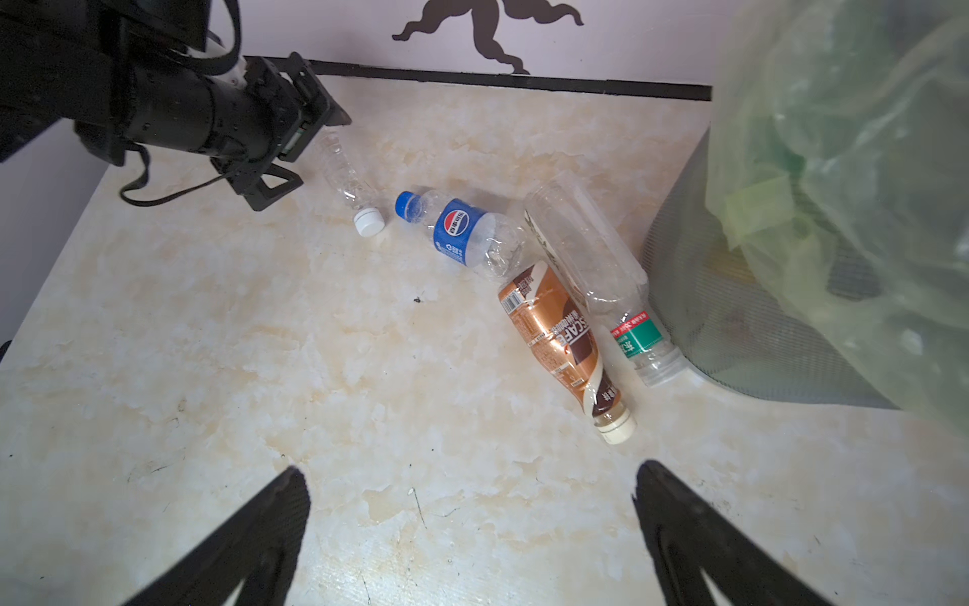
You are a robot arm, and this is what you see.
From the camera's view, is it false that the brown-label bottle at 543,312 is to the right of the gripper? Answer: no
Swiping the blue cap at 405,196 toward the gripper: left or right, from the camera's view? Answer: right
